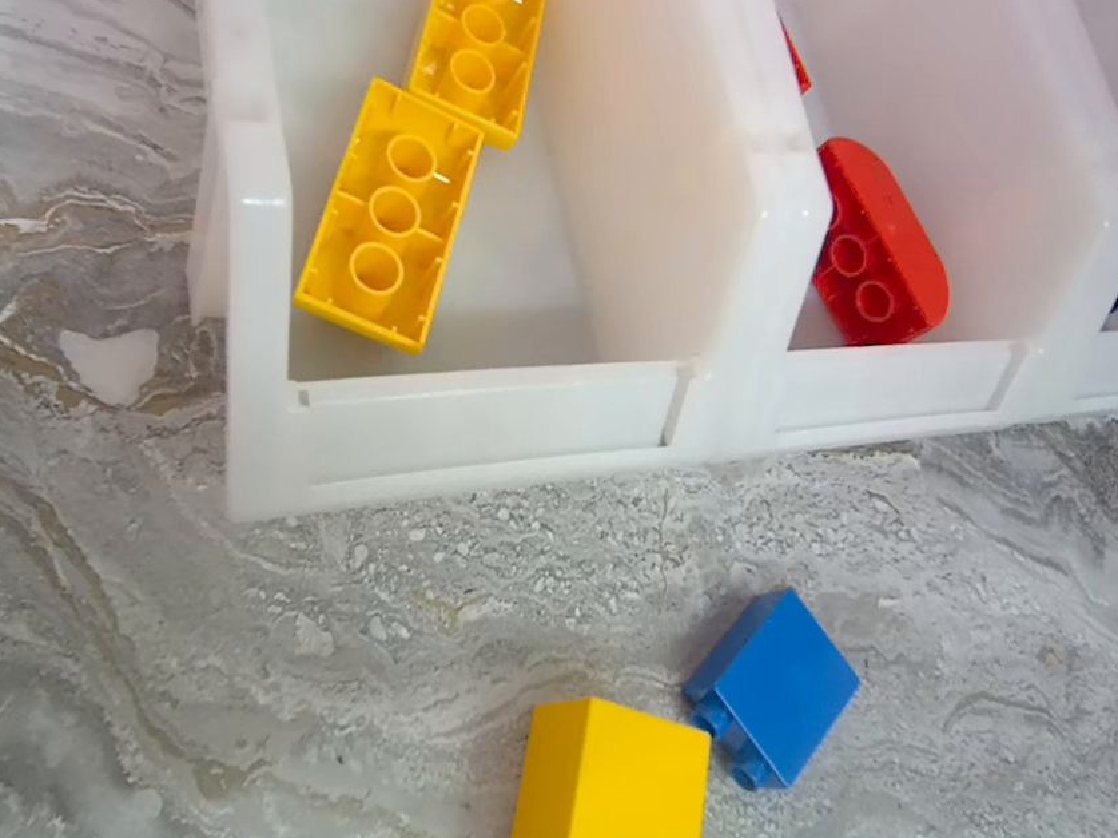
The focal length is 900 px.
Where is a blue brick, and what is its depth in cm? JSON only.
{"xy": [774, 687], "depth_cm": 23.7}
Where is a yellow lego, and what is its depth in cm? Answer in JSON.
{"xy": [613, 782], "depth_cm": 19.5}
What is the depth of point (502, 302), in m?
0.256
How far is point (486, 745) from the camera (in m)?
0.219
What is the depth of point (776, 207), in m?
0.199
